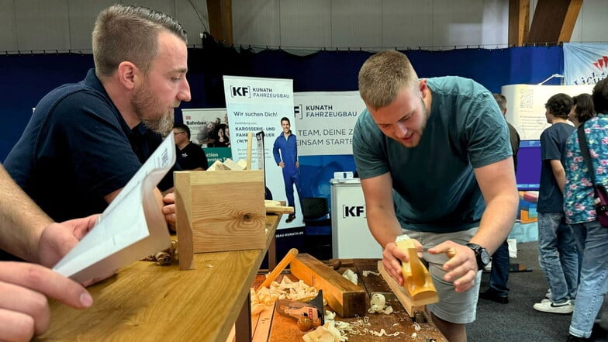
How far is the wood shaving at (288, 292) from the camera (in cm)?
204.5
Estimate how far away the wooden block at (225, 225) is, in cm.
98.1
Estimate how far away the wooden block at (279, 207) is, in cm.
150.0
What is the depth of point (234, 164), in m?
1.216
